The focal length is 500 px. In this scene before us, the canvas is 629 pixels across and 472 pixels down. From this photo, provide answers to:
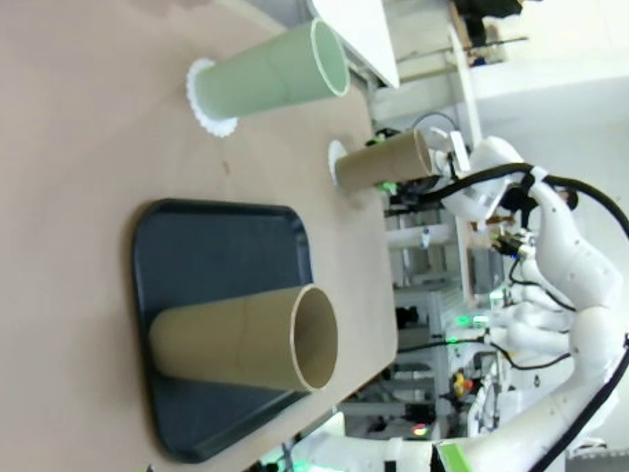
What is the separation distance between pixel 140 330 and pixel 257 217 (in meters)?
0.248

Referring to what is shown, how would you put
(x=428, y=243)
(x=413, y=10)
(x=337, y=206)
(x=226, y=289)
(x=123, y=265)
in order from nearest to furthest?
(x=123, y=265)
(x=226, y=289)
(x=337, y=206)
(x=428, y=243)
(x=413, y=10)

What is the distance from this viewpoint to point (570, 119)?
12.770 ft

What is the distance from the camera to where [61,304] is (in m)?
0.357

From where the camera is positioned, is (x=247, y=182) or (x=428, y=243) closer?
(x=247, y=182)

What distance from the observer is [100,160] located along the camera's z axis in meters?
0.412

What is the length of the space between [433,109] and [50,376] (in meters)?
3.611

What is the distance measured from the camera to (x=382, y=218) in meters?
1.091

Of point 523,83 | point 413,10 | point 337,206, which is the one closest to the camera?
point 337,206

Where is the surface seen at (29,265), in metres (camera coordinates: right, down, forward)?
(-0.213, 0.019, 0.335)

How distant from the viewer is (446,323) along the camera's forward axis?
2.399 m

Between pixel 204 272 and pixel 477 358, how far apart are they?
228.6 centimetres

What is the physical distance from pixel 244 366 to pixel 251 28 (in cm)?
51.3

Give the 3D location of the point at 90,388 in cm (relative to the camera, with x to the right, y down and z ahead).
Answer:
(-18.2, 12.3, 36.8)

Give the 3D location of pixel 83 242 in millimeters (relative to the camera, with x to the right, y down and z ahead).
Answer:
(-191, 3, 386)

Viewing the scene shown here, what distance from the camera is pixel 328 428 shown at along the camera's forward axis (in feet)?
3.314

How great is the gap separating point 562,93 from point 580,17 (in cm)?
100.7

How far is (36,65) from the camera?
1.168 feet

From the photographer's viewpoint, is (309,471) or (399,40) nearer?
(309,471)

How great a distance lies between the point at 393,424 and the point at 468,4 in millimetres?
2976

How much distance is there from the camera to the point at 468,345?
2.271 metres

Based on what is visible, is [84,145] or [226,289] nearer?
[84,145]

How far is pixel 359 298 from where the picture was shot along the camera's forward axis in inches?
36.02
